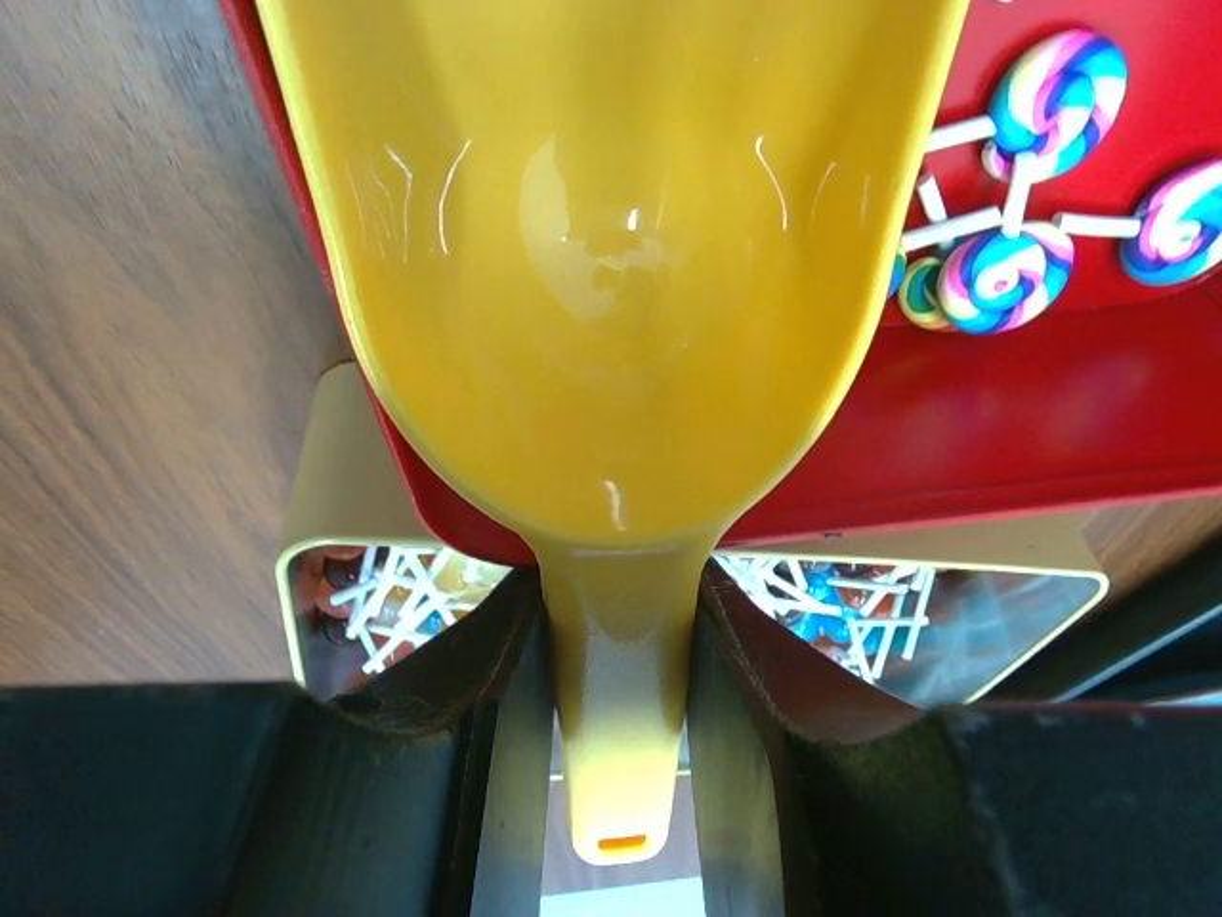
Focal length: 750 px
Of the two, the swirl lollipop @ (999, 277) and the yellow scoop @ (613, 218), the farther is the swirl lollipop.
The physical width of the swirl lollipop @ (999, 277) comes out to 26 mm.
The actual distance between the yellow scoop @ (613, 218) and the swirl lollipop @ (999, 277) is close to 92 mm.
